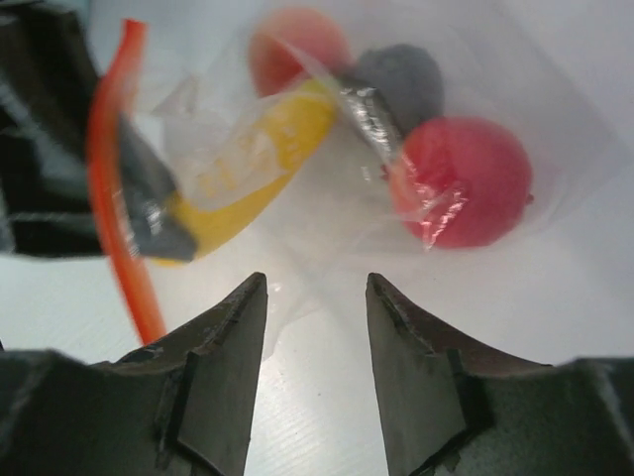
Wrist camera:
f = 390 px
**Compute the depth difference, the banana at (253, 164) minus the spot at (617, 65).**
Approximately -3.5 cm.

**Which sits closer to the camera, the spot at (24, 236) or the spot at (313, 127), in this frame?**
The spot at (24, 236), it seems.

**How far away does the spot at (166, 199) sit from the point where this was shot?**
Its depth is about 18.7 cm.

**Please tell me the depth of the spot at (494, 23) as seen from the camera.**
Estimated at 25.7 cm.

